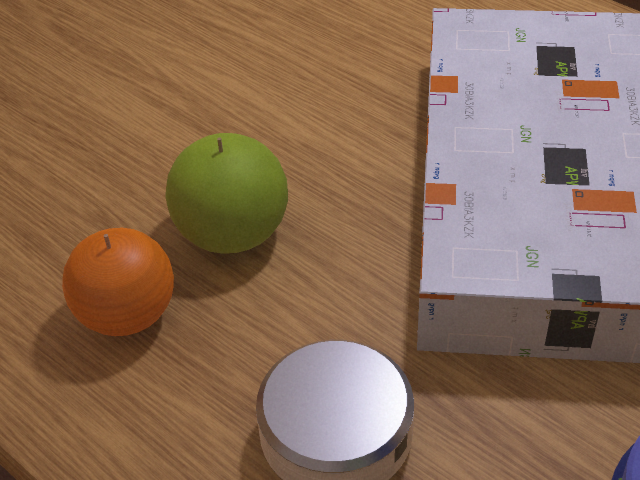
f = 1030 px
From the camera's point of view, is the spot at pixel (589, 145) or the can @ (335, 413) farther away?
spot at pixel (589, 145)
Determine whether the spot at pixel (475, 234) is located at a distance greater than 90 centimeters from the camera. Return a boolean.
false
Find the depth of the spot at pixel (541, 347). Report lengths in centimetres.
60.0
Please determine how far apart the can @ (335, 413) and the spot at pixel (118, 302) are. Report lengths in centimetres.
14.3
